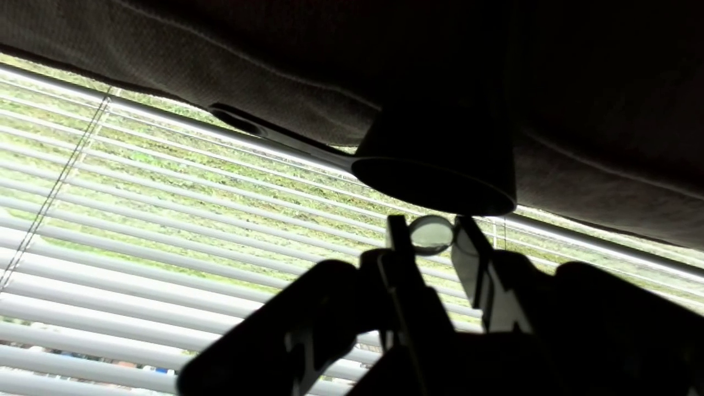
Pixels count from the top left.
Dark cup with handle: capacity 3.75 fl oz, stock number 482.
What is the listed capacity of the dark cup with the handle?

3.75 fl oz

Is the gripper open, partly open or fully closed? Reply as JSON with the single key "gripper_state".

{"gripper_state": "partly open"}

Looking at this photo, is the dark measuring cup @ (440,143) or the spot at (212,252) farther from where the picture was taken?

the spot at (212,252)

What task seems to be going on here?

The gripper seems to be moving a small clear disc into or out of a dark cup.

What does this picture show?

A dark gripper with a small clear round disc between its fingertips is near a dark cup with a long handle, with dark fabric above and bright window blinds behind.

